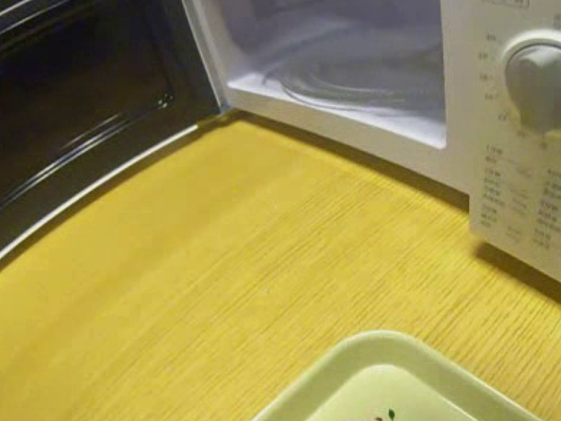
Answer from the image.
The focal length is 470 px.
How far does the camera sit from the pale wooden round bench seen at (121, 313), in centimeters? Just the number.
28.4
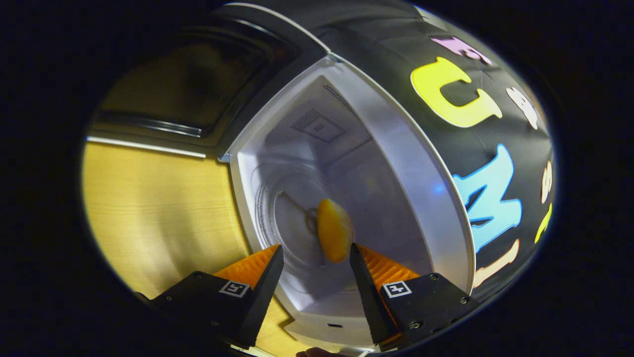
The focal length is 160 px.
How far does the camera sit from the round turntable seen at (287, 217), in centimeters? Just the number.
21.2
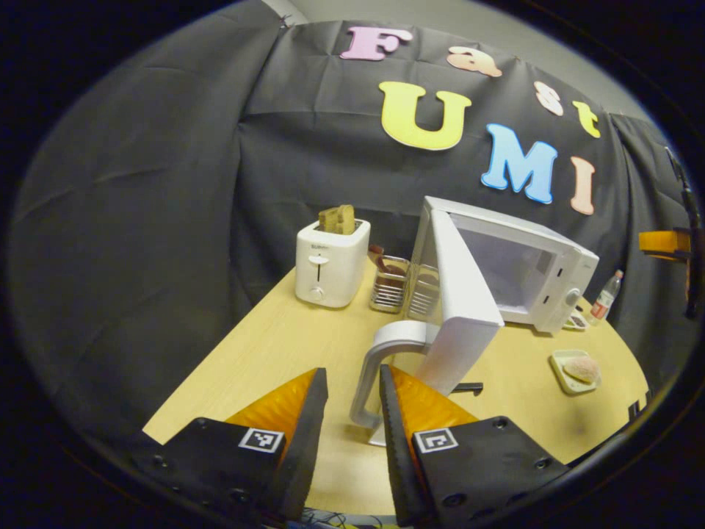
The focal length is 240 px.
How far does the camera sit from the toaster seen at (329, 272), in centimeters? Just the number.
46.9
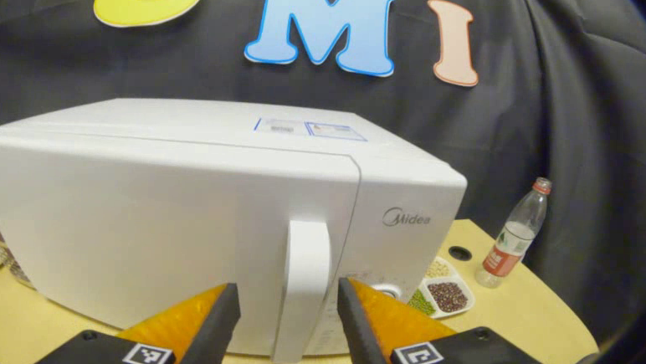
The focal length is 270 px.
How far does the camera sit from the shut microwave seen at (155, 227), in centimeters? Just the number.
13.3
